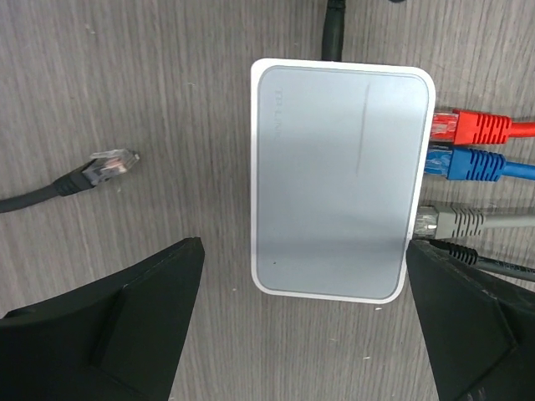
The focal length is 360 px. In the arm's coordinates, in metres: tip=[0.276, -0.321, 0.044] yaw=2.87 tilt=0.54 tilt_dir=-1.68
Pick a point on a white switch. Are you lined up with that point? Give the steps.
White switch: at (336, 180)
Going straight down, the gripper lands at: (304, 237)
Error right in the picture ≈ 0.013 m
Error up in the picture ≈ 0.027 m
Picture right, in the arm's axes = (cos(yaw), sin(yaw)) = (cos(2.87), sin(2.87)) = (-0.963, 0.268)
Picture up, in the arm's axes = (-sin(yaw), cos(yaw)) = (-0.268, -0.963)
Move = error right × picture right + error up × picture up = 0.013 × (-0.963, 0.268) + 0.027 × (-0.268, -0.963) = (-0.020, -0.023) m
Goal = tip + move = (0.276, -0.321) + (-0.020, -0.023) = (0.256, -0.344) m
Distance to move = √((-0.020)² + (-0.023)²) = 0.030 m
Lined up (within 0.02 m)? 0.030 ≥ 0.02, so no
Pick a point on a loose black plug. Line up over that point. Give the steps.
Loose black plug: at (102, 168)
Going straight down, the gripper lands at: (304, 237)
Error right in the picture ≈ -0.089 m
Error up in the picture ≈ 0.028 m
Picture right, in the arm's axes = (cos(yaw), sin(yaw)) = (cos(2.87), sin(2.87)) = (-0.963, 0.268)
Picture up, in the arm's axes = (-sin(yaw), cos(yaw)) = (-0.268, -0.963)
Move = error right × picture right + error up × picture up = -0.089 × (-0.963, 0.268) + 0.028 × (-0.268, -0.963) = (0.078, -0.051) m
Goal = tip + move = (0.276, -0.321) + (0.078, -0.051) = (0.354, -0.372) m
Distance to move = √(0.078² + (-0.051)²) = 0.093 m
Already lined up (within 0.02 m)? 0.093 ≥ 0.02, so no
